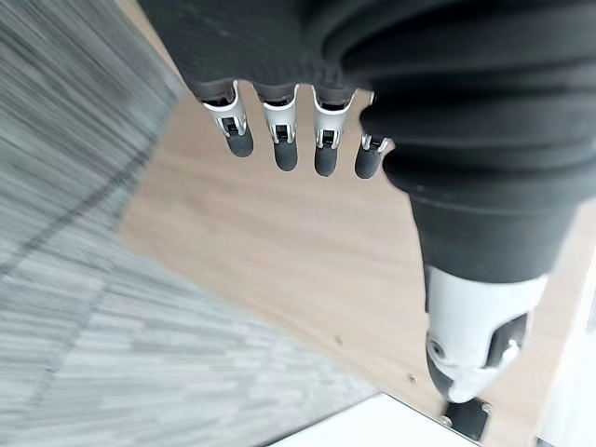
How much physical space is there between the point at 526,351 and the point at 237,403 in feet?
4.443

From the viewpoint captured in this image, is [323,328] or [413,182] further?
[323,328]

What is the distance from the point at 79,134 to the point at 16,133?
0.322 feet

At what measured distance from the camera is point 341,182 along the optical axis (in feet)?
1.447

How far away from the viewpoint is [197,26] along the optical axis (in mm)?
68

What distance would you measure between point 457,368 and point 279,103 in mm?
131

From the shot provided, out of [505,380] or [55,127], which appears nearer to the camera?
[505,380]

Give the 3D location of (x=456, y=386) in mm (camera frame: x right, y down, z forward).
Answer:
(46, 44, 88)

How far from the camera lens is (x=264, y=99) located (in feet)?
0.448

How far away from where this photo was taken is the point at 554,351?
29.5 cm

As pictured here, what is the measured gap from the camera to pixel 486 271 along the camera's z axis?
62 millimetres

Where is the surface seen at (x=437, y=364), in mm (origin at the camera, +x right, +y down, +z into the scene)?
(40, 38, 90)

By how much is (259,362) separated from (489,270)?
1.496 m

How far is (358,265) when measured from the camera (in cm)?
39.9

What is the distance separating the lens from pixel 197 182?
57.0 cm

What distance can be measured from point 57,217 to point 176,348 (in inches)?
21.65

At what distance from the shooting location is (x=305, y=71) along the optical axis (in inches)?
2.89

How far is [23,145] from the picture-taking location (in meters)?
0.519

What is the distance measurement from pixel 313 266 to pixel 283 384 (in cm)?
152.2

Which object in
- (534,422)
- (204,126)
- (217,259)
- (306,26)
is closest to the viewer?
(306,26)

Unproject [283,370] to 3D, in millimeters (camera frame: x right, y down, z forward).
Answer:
(-125, 743, 1652)

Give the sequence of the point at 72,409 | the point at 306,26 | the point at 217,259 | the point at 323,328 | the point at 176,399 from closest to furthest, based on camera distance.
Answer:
the point at 306,26 < the point at 323,328 < the point at 217,259 < the point at 72,409 < the point at 176,399

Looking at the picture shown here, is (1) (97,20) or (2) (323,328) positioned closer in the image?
(2) (323,328)
